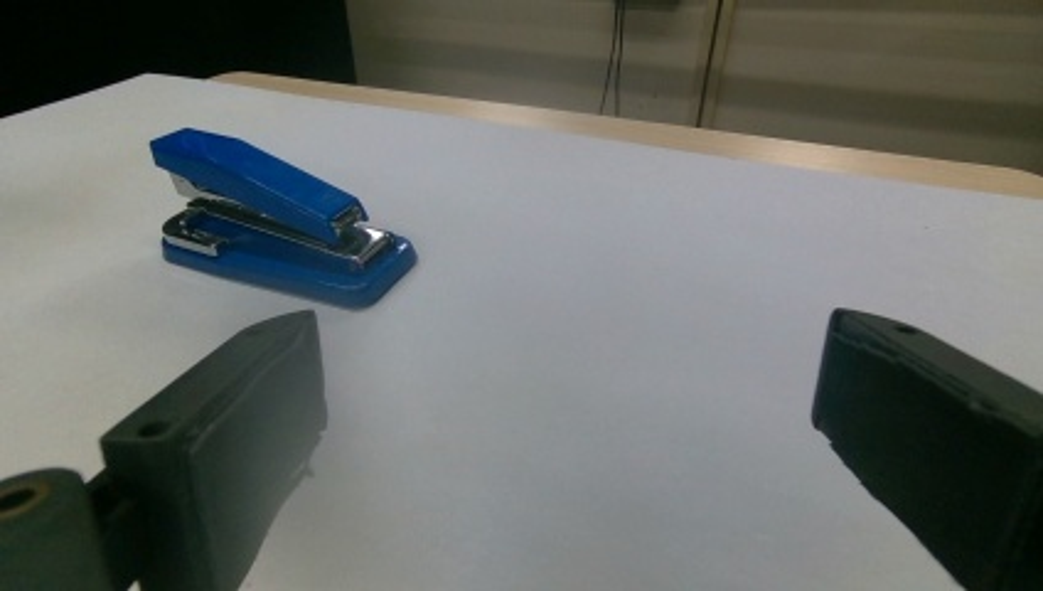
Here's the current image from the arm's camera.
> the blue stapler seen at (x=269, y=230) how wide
0.057 m
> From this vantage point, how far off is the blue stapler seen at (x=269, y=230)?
0.253 m
